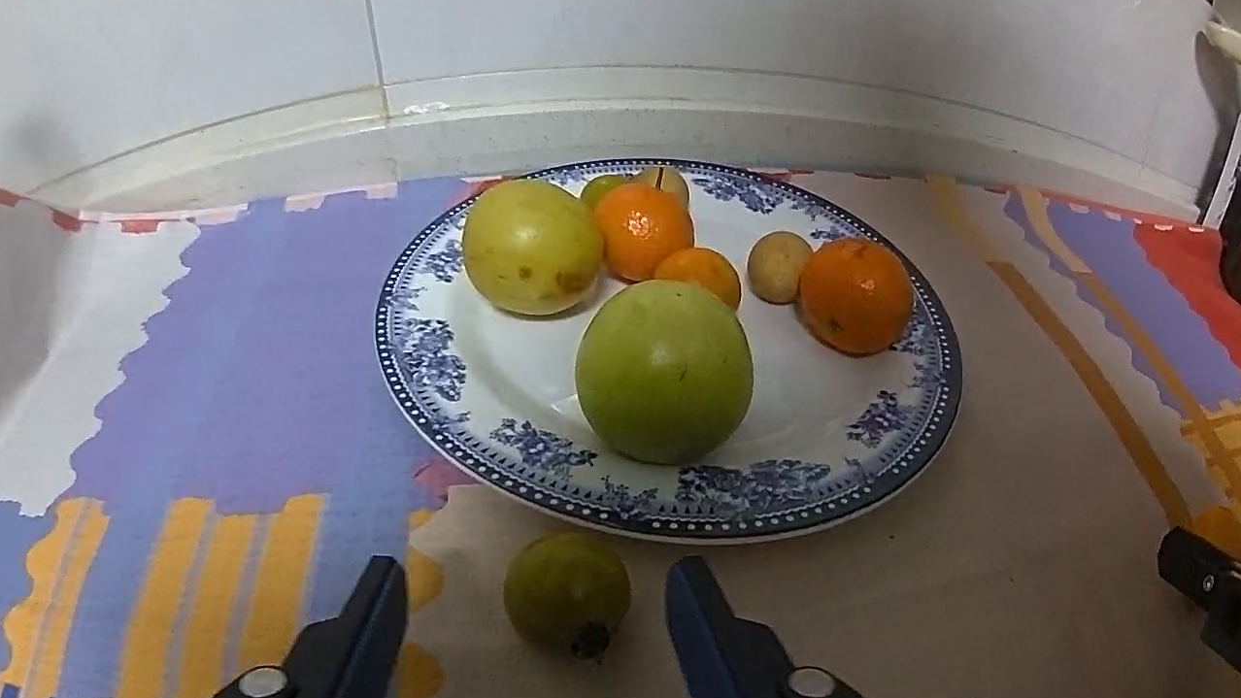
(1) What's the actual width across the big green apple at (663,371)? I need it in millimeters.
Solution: 48 millimeters
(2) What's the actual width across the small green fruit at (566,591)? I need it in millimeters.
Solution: 27 millimeters
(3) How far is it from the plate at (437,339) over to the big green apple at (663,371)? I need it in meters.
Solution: 0.087 meters
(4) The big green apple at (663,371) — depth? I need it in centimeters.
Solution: 14.5 centimeters
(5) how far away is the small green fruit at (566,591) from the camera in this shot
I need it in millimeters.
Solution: 122 millimeters
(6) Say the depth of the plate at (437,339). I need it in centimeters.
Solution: 20.1 centimeters
